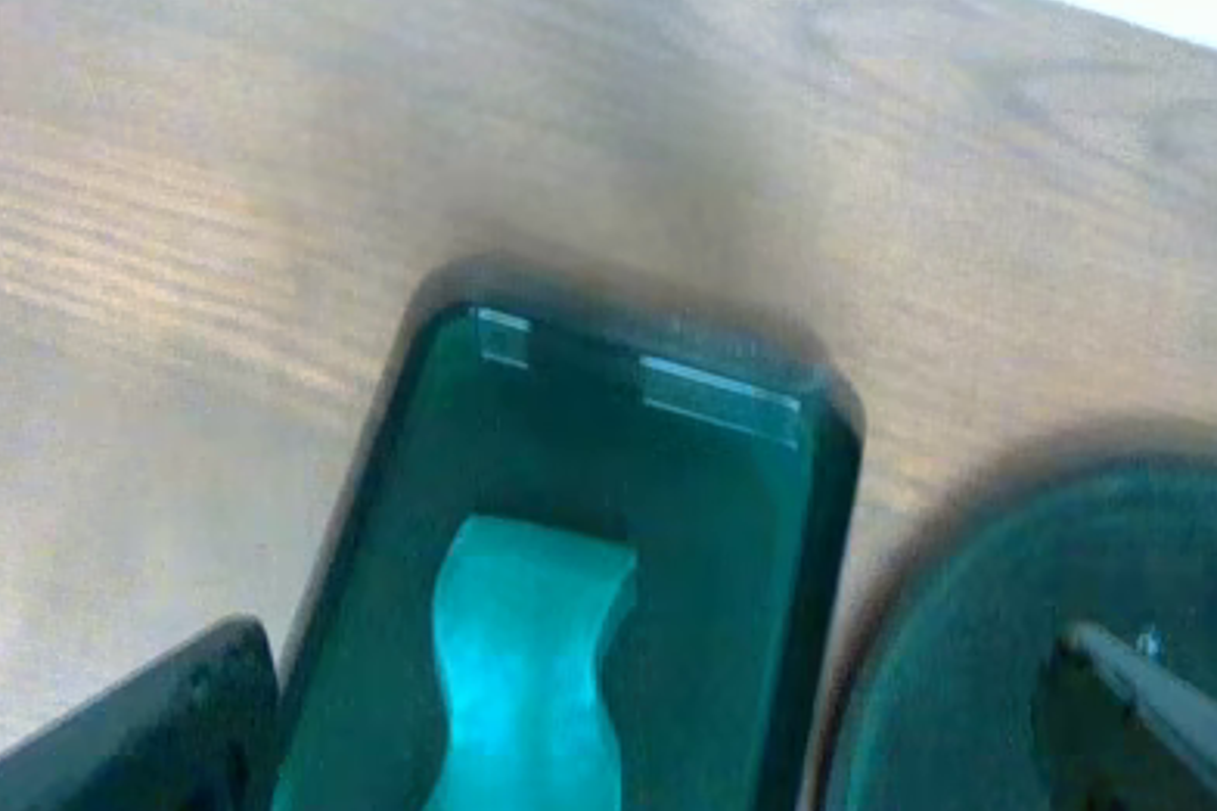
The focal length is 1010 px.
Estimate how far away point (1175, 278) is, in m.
0.504
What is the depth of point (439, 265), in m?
0.437
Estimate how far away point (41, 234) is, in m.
0.411
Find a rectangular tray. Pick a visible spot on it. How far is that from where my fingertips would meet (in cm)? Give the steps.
Where the fingertips would meet: pixel (650, 678), depth ≈ 9.5 cm
Rectangular tray: pixel (653, 803), depth ≈ 37.4 cm
Ahead = object depth - fingertip depth = 37.4 - 9.5 = 27.9 cm
Right of the fingertips ≈ -0.2 cm
Down from the fingertips ≈ 14.5 cm
Total distance = √(ahead² + right² + down²) = √(27.9² + (-0.2)² + 14.5²) = 31.4 cm
